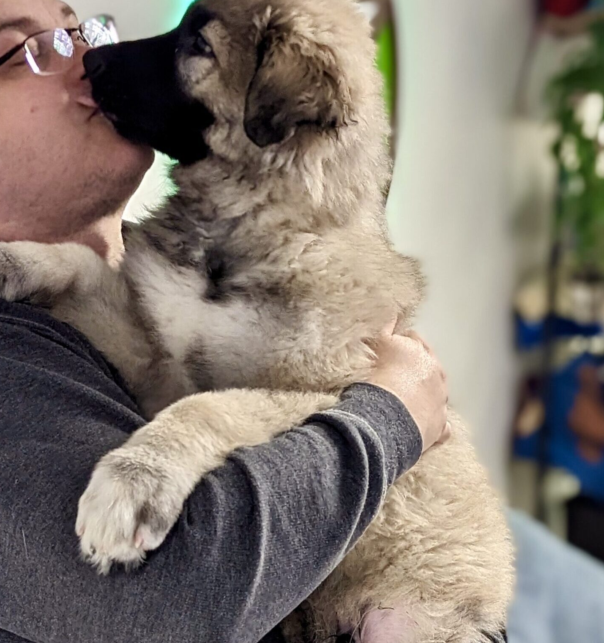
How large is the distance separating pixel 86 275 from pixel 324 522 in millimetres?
589

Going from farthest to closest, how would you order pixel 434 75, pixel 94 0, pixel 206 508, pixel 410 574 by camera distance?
pixel 434 75 → pixel 94 0 → pixel 410 574 → pixel 206 508

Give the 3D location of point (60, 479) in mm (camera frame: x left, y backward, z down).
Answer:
(257, -1038, 168)

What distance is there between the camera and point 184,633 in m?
1.00

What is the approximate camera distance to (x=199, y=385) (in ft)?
4.66

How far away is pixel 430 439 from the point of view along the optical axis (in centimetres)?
133

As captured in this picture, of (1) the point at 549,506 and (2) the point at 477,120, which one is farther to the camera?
(1) the point at 549,506

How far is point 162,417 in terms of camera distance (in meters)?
1.16

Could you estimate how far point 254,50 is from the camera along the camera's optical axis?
147 cm

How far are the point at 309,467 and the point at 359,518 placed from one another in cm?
9

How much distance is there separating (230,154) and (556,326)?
164 inches

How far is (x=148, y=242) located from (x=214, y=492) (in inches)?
21.8

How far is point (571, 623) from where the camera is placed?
158 inches

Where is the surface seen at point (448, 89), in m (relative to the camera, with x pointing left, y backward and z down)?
(-0.60, -4.08, -0.95)

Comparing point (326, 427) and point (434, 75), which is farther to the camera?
point (434, 75)

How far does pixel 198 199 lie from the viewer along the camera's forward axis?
4.96 ft

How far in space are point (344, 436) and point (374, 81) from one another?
2.30ft

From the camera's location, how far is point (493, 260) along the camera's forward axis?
4.92 metres

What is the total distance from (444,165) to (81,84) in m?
2.73

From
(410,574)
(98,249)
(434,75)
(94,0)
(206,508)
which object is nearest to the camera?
(206,508)

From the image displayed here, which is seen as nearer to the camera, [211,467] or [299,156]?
[211,467]

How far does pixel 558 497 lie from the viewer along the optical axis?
5689 millimetres

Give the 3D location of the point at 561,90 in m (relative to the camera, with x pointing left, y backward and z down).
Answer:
(-1.28, -4.97, -1.14)
